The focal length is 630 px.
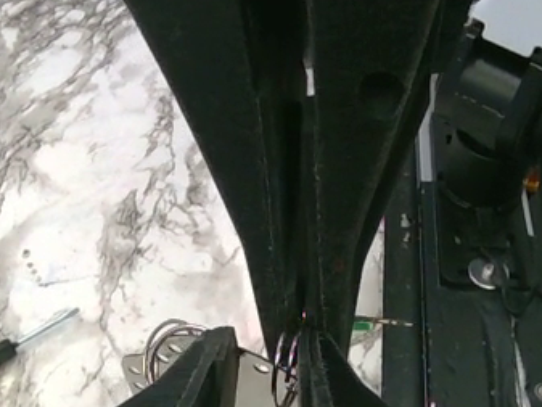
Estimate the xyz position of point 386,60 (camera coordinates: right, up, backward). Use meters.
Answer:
(0.019, 0.023, -0.102)

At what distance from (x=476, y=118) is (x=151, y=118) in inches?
11.87

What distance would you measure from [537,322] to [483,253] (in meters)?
0.07

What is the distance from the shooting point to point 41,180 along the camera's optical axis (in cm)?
54.0

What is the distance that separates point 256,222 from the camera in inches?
5.21

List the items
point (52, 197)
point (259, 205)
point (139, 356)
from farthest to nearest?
point (52, 197), point (139, 356), point (259, 205)

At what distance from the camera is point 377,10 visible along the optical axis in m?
0.10

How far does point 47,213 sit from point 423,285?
0.30m

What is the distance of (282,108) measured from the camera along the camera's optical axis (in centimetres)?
12.6

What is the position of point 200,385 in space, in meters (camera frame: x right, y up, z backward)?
(-0.012, -0.030, -0.103)

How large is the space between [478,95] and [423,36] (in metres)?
0.34

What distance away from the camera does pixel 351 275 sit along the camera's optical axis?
0.14 metres

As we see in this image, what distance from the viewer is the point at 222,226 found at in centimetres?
50.5

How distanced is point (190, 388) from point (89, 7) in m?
0.70

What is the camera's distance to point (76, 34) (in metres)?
0.69

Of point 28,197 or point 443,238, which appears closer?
point 443,238

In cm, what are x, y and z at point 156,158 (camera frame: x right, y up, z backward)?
(-9.9, 3.8, -55.8)

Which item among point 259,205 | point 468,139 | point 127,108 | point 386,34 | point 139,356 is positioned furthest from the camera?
point 127,108

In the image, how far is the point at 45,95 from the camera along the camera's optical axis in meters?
0.62

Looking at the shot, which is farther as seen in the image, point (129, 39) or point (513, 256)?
point (129, 39)

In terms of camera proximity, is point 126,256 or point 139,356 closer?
point 139,356

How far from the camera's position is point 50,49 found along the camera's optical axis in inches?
26.48

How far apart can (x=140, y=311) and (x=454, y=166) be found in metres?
0.26
